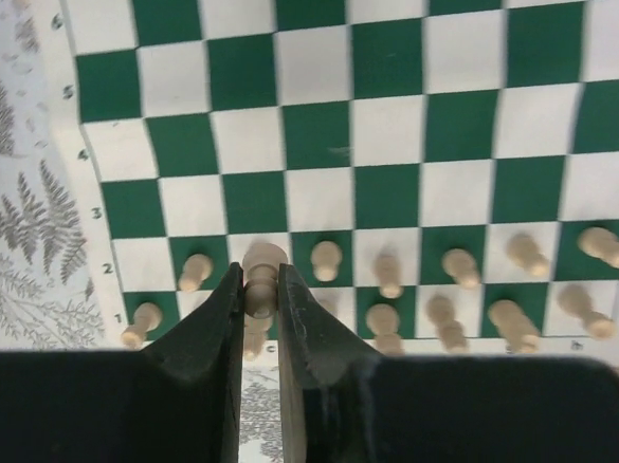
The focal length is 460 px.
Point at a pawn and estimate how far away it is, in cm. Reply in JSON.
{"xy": [574, 299], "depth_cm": 26.1}
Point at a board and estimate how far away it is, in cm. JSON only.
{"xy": [418, 106], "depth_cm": 23.5}
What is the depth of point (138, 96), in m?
0.251
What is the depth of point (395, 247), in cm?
26.4
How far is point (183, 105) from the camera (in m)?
0.249
